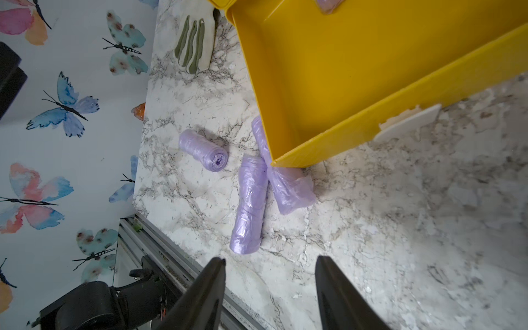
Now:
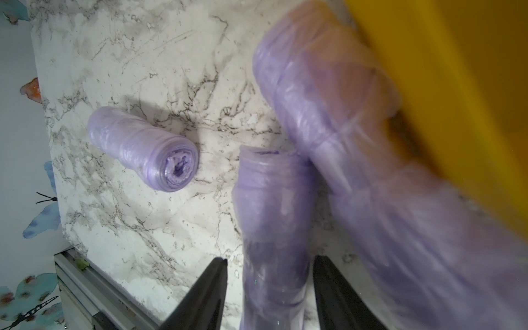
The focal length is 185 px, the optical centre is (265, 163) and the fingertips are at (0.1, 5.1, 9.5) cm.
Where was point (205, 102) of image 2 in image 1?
[235, 134]
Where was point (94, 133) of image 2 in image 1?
[182, 141]
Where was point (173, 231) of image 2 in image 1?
[207, 197]
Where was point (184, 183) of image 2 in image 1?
[219, 169]
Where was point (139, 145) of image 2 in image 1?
[204, 148]
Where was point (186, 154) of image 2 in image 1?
[222, 155]
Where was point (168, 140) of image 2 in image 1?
[216, 148]
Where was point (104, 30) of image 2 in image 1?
[193, 92]
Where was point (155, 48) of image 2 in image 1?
[217, 106]
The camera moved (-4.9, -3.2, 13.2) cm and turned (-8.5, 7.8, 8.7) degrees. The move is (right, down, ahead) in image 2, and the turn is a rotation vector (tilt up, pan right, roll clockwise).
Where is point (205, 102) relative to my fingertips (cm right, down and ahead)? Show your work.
Match in image 1: (235, 134)
Lens distortion: small
Corrected for the turn = (235, 134) rotated by (8.5, -7.8, -8.7) degrees = (200, 111)
Parallax in y = 111 − 102 = 9 px, too small to triangulate
Estimated depth ≈ 12.6 cm
Right of the camera ≈ -4.1 cm
Down from the camera ≈ -3.9 cm
Offset = (right, down, depth) − fingertips = (-4.1, -3.9, 12.6) − (0.1, 5.1, 9.5) = (-4.2, -9.0, 3.1) cm
Between the fingers? no
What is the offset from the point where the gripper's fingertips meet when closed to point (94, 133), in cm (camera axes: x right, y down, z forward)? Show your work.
Match in image 1: (182, 141)
Lens distortion: small
Corrected for the turn = (182, 141) rotated by (8.5, -7.8, -8.7) degrees = (142, 126)
Parallax in x = 142 − 94 = 48 px
Pixels from centre = 142 − 265 = -123 px
Depth = (focal length × move right − pixels from centre × move ahead) ÷ parallax = (185 × (-4.9) − (-123) × 13.2) ÷ 48 = (-906.5 − (-1623.6)) ÷ 48 = 717.1 ÷ 48 = 14.9 cm
Right of the camera = (x − centre x) × depth ÷ focal length = (94 − 265) × 14.9 ÷ 185 = -13.8 cm
Down from the camera = (y − centre y) × depth ÷ focal length = (133 − 163) × 14.9 ÷ 185 = -2.4 cm
Offset = (right, down, depth) − fingertips = (-13.8, -2.4, 14.9) − (0.1, 5.1, 9.5) = (-13.9, -7.5, 5.4) cm
Between the fingers? no
